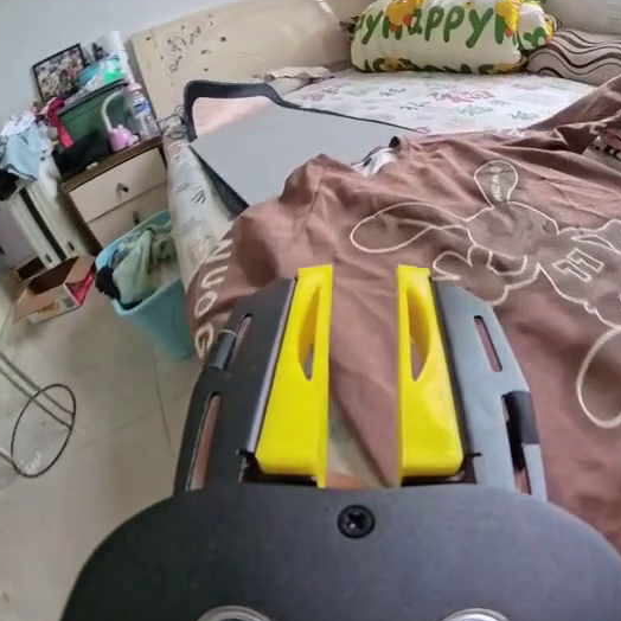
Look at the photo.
The spot at pixel (402, 17) appears at a camera distance of 1.159 m.
From where the picture was taken, the spot at pixel (357, 331) is about 0.323 m away.
The camera is separated from the spot at pixel (447, 155) by 0.519 m.
Depth comparison of the spot at pixel (258, 417) and the spot at pixel (597, 391): the farther is the spot at pixel (597, 391).
The distance between the lens and the spot at pixel (286, 10) is 1.529 m.
The spot at pixel (402, 17) and the spot at pixel (597, 391) sit about 1.781 m from each other.
The estimated depth of the spot at pixel (339, 36) from the camera is 1.698 m.
